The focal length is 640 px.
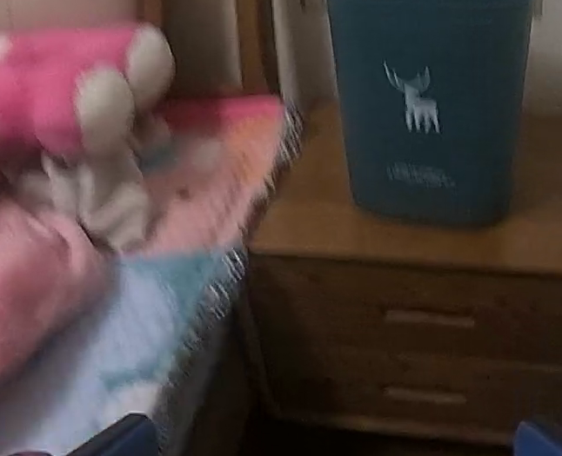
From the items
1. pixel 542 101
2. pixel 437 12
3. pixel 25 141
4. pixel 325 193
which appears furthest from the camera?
pixel 542 101

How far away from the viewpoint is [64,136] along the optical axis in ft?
2.291

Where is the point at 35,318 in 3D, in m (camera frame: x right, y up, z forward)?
(-0.239, -0.084, 0.587)

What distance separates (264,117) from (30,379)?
527mm

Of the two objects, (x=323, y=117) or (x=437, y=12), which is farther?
(x=323, y=117)

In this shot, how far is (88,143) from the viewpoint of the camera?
2.328 feet

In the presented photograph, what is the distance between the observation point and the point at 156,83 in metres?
0.871

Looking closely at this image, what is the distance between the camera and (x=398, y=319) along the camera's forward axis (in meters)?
0.798

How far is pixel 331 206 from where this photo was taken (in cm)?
83.3

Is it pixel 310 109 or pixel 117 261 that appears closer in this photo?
pixel 117 261

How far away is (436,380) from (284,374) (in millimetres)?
221

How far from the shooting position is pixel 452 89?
62.9 cm

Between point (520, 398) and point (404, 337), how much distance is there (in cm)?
20.2

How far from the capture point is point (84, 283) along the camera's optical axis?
65.4cm

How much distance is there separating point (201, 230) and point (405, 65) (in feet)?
1.079

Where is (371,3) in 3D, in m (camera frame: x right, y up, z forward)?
(0.086, 0.221, 0.602)

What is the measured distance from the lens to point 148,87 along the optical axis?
86.1 cm

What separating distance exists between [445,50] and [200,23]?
0.477 m

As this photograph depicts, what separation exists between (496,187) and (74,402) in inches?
20.22

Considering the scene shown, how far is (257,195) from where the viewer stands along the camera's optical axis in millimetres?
860

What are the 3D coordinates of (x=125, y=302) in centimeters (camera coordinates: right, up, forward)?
(-17.2, -8.0, 69.2)

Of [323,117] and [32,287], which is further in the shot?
[323,117]

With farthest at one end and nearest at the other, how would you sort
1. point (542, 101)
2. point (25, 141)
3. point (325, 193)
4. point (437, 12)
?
1. point (542, 101)
2. point (325, 193)
3. point (25, 141)
4. point (437, 12)
